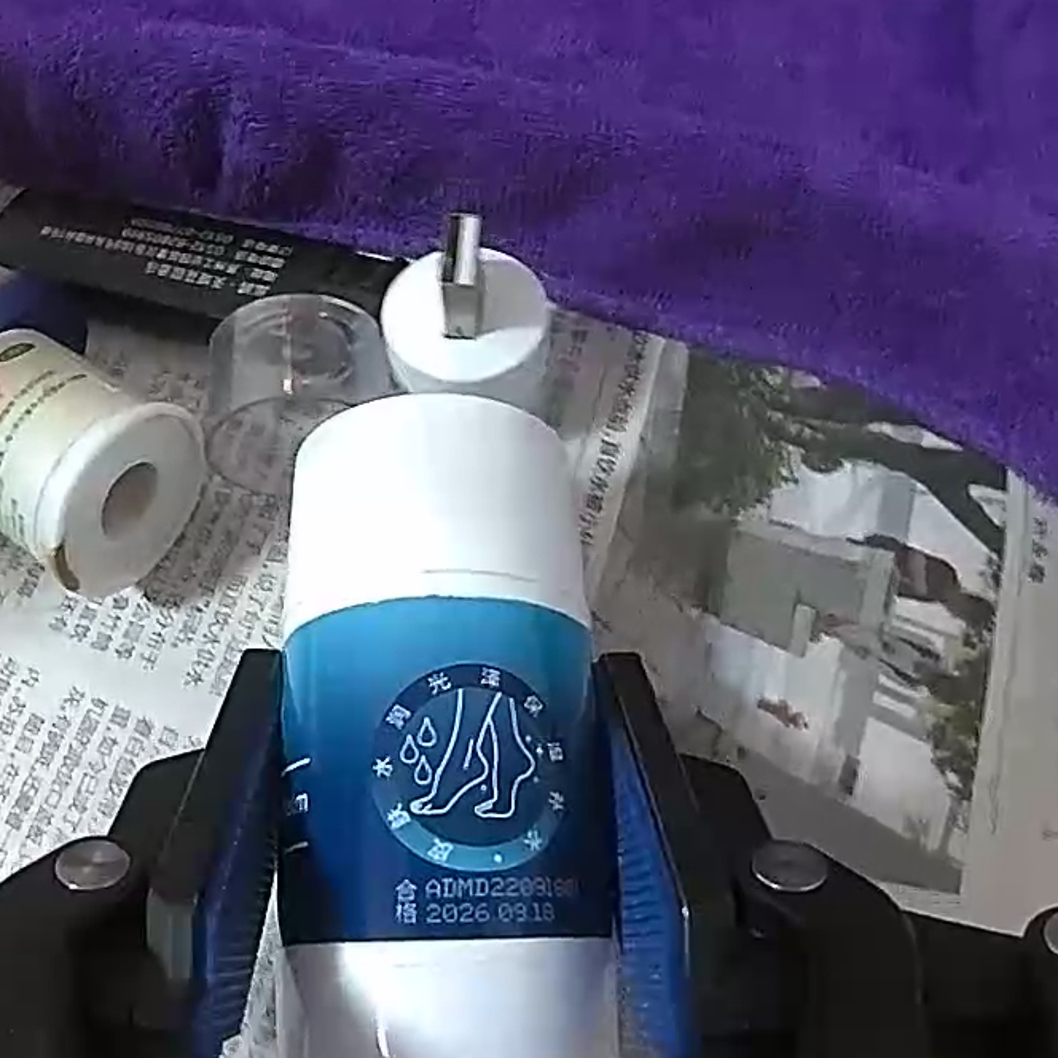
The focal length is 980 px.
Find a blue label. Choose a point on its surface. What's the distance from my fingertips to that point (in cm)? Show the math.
Where the fingertips would meet: at (447, 697), depth ≈ 12.9 cm
Blue label: at (442, 759), depth ≈ 8.7 cm
Ahead = object depth - fingertip depth = 8.7 - 12.9 = -4.2 cm
Right of the fingertips ≈ -0.1 cm
Down from the fingertips ≈ -0.6 cm
Straight-line distance = √(ahead² + right² + down²) = √((-4.2)² + (-0.1)² + (-0.6)²) = 4.2 cm
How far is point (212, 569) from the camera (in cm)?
14.1
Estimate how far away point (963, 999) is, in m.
0.061
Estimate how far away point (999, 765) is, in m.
0.115
